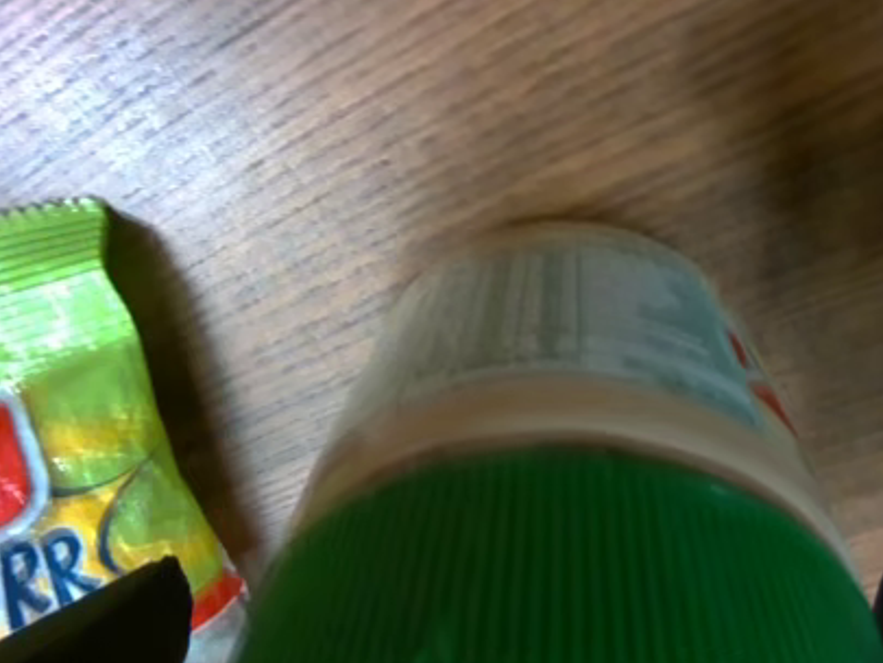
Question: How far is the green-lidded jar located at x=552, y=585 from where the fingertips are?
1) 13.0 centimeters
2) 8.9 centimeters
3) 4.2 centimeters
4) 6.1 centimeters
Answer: 3) 4.2 centimeters

